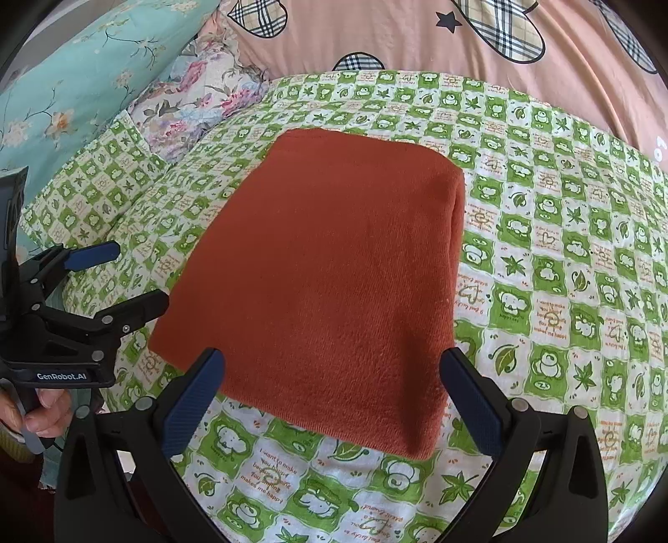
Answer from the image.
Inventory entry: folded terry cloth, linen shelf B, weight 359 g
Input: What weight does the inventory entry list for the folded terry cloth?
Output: 359 g
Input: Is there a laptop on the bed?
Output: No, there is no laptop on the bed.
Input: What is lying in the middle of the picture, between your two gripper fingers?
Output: A folded rust-orange cloth
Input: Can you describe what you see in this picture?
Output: A folded reddish-orange cloth lies on a green and white patterned sheet, with pink and floral fabrics behind it and black gripper parts in the foreground.
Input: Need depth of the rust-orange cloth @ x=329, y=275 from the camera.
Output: I'd estimate 177 millimeters.
